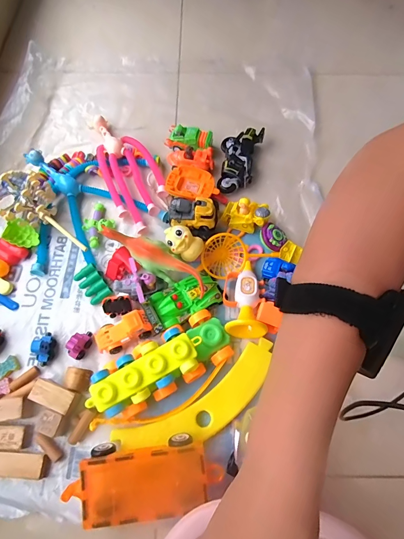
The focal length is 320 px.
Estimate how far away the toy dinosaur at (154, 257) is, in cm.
51.0
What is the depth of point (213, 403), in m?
0.440
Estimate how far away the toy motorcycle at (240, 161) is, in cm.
61.9
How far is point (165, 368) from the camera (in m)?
0.425
